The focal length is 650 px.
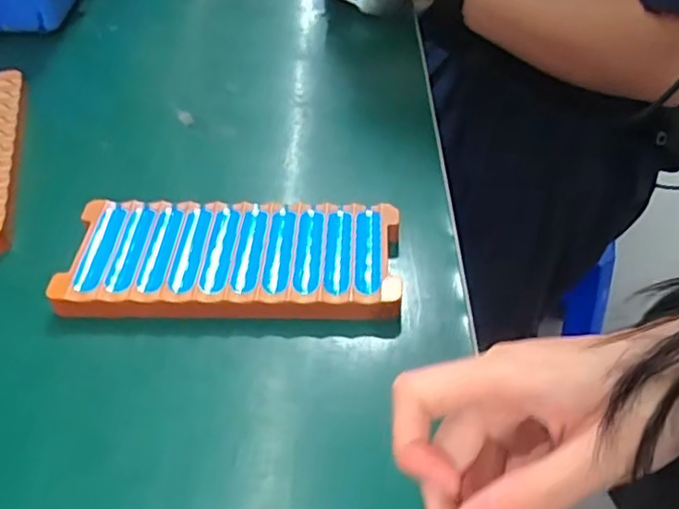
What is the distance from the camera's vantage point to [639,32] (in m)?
0.47

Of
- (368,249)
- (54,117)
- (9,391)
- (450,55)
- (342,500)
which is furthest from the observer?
(450,55)

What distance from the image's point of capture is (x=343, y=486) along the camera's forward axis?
0.888ft

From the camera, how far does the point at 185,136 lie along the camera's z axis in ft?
1.48

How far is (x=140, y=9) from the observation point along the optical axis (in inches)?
22.94

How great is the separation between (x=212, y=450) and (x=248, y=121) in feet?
0.85

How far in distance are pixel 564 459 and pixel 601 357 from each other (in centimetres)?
3.4

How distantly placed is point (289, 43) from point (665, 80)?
30.5 centimetres

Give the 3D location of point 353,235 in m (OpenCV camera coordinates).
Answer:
(0.008, -0.011, 0.367)

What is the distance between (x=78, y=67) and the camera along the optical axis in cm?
51.1

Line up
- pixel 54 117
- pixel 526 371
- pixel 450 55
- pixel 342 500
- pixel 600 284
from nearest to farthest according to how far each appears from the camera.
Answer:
pixel 526 371
pixel 342 500
pixel 54 117
pixel 450 55
pixel 600 284

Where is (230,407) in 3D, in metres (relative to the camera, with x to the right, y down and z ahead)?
(-0.049, 0.070, 0.298)

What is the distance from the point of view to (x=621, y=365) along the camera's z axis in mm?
192

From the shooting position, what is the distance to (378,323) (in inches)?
13.01

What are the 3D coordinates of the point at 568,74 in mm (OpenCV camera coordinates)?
(185, -145, 510)

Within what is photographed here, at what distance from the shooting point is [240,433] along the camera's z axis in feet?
0.95

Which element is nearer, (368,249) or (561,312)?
(368,249)

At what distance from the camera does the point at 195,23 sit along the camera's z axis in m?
0.55

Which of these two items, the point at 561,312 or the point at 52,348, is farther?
the point at 561,312

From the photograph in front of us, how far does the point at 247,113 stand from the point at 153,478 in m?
0.28

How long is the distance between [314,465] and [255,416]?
0.04m

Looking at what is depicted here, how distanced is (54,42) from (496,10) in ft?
1.16

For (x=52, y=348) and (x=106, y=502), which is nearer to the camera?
(x=106, y=502)
